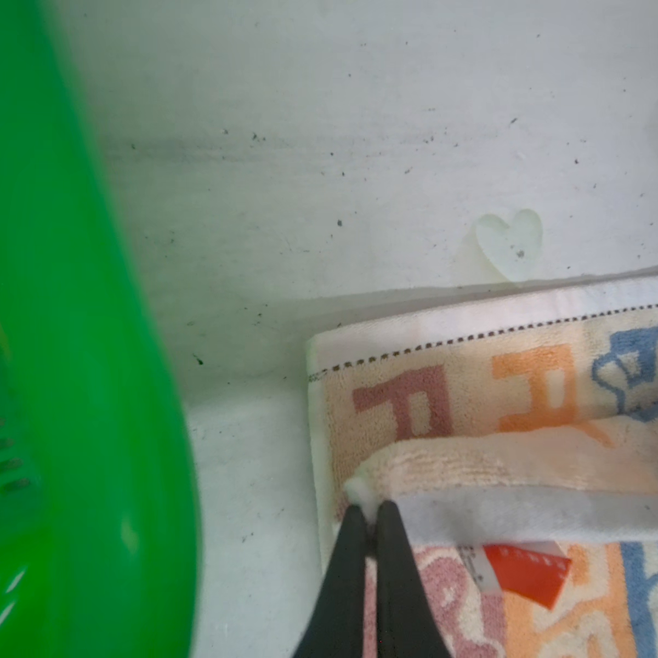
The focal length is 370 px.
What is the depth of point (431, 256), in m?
0.155
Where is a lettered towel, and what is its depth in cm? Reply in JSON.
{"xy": [468, 421], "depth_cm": 15.7}
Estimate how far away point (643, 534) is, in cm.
12.3
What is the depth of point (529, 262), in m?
0.166
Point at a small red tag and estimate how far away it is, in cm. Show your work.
Pixel: (540, 572)
Opposite edges: (488, 560), (563, 585)
Span in pixels = √((563 - 488)² + (585 - 560)²) = 79 px
Actual span ≈ 2.4 cm
Distance = focal length × actual span / span in pixels = 370 × 2.4 / 79 = 11.2 cm
